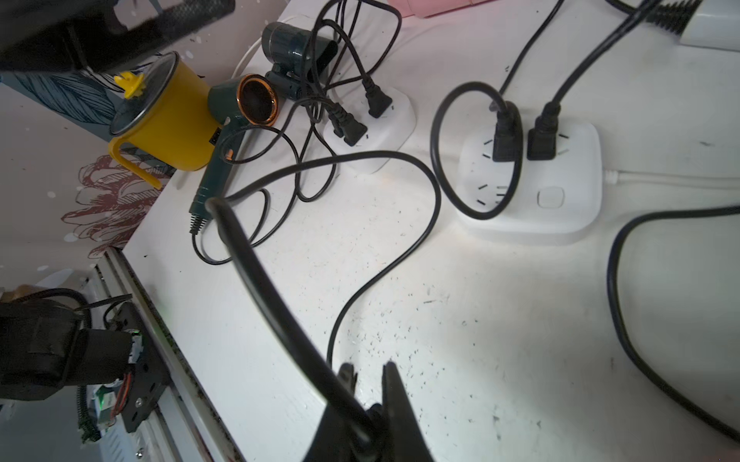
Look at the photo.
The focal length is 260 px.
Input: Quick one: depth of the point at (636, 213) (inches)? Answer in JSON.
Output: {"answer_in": 7.4}
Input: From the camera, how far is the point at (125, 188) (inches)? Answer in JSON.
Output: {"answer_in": 22.0}
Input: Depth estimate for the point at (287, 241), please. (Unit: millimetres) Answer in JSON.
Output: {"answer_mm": 333}
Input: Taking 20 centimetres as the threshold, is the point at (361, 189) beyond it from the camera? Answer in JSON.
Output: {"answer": true}
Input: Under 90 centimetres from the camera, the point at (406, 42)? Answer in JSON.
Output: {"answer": true}
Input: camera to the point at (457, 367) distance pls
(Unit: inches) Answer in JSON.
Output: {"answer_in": 7.9}
